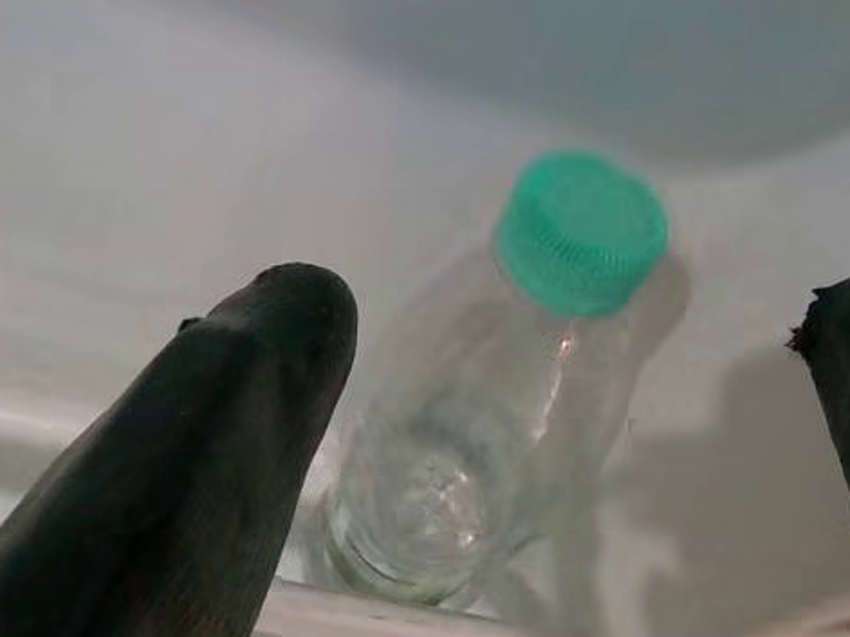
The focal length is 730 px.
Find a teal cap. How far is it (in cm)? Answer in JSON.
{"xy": [582, 230], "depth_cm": 12.3}
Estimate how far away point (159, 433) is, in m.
0.063
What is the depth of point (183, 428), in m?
0.064
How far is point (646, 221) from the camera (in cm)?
12.6
